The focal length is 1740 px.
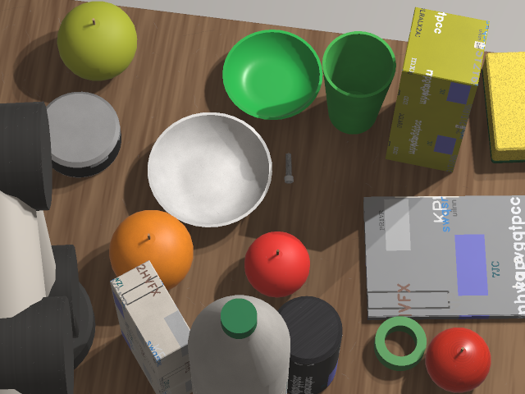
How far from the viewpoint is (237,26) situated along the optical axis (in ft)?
6.10

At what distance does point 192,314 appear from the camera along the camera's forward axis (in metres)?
1.74

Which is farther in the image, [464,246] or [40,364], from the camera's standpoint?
[464,246]

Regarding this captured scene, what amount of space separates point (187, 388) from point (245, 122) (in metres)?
0.28

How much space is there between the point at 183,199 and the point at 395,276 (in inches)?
9.08

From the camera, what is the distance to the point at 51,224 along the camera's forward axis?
1.77m

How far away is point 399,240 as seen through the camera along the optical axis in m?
1.76

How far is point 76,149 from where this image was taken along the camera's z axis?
176.6 cm

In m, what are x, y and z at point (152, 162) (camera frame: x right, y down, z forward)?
(-0.112, -0.035, 1.769)

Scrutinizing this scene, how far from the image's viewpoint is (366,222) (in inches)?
69.53

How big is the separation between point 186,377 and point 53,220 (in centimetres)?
23.8

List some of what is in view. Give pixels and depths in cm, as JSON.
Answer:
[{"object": "bottle", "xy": [239, 348], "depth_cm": 143.4}]

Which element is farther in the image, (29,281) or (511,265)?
(511,265)

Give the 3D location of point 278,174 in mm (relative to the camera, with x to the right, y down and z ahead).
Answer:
(17, -23, 1796)

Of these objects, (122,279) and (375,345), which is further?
(375,345)

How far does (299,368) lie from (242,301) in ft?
0.71

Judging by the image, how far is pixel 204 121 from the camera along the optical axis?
1791mm

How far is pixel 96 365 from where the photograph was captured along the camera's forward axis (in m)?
1.72
